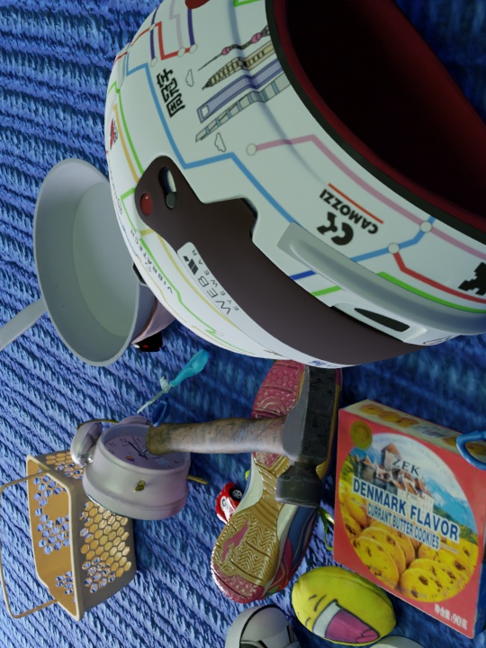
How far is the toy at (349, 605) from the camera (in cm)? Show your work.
Edge pixels: (291, 604), (392, 605)
Actual size ≈ 8.9 cm
Size in the image = √((392 - 291)² + (605 - 604)²) = 101 px
Focal length ≈ 830 px
Distance = focal length × actual size / size in the image = 830 × 8.9 / 101 = 73.1 cm
